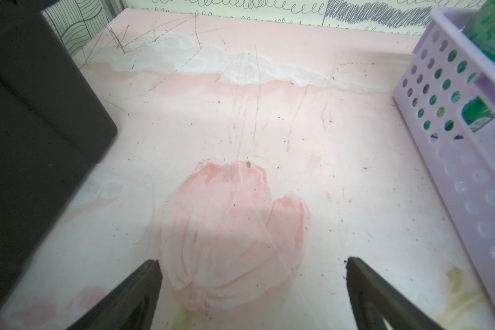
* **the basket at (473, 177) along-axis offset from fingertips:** 5.5 cm.
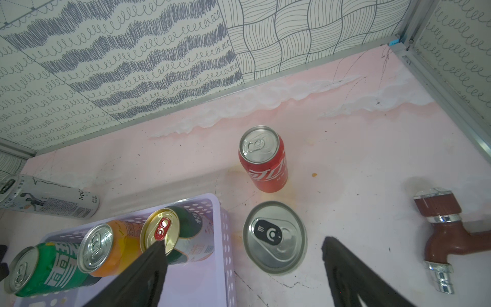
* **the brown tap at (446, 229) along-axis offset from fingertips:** 8.7 cm.
